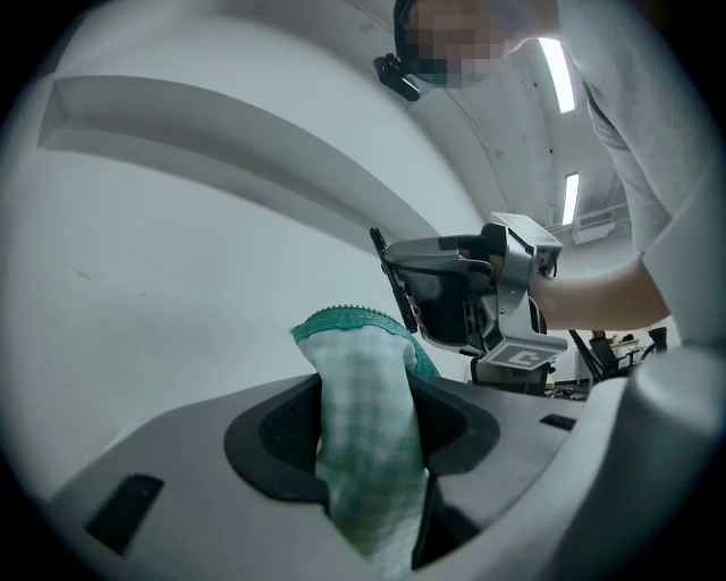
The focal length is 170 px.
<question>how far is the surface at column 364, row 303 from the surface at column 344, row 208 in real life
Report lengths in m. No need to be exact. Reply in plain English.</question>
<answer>0.35 m</answer>
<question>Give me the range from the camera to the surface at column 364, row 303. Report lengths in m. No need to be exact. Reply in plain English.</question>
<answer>It's about 0.56 m away.</answer>
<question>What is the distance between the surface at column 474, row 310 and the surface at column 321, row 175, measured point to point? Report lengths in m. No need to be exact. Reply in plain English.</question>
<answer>I'd say 0.54 m.</answer>
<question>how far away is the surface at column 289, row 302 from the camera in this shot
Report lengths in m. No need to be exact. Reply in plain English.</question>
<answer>It's about 0.40 m away.</answer>
